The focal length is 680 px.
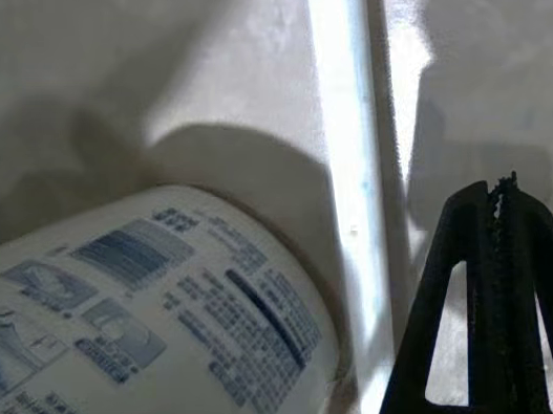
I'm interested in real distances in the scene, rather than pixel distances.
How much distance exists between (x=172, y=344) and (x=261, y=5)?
119mm

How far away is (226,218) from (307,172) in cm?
3.3

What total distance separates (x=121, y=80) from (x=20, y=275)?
0.106m

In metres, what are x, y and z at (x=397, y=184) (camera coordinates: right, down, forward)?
(0.042, -0.008, 0.234)

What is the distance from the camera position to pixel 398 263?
23.9 cm

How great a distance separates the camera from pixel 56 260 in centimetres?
17.9

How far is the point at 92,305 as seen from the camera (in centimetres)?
16.8

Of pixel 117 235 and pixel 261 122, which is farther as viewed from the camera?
pixel 261 122

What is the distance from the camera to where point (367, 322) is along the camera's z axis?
21.7cm

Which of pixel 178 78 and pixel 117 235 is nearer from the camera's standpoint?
pixel 117 235

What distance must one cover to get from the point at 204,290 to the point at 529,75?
4.79 inches

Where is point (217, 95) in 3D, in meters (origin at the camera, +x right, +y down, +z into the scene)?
(-0.019, -0.038, 0.247)

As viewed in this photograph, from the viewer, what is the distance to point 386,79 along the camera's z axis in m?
0.227

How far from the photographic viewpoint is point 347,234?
0.216m

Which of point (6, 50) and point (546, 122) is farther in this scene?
point (6, 50)

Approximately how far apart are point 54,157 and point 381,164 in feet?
0.413

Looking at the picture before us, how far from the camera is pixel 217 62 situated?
0.244 meters

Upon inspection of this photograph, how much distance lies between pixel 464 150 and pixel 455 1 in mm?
48

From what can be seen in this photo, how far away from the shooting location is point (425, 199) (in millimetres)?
232

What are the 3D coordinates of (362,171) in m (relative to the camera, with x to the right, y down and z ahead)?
(0.027, -0.011, 0.213)

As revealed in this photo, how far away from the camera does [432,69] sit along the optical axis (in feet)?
0.727
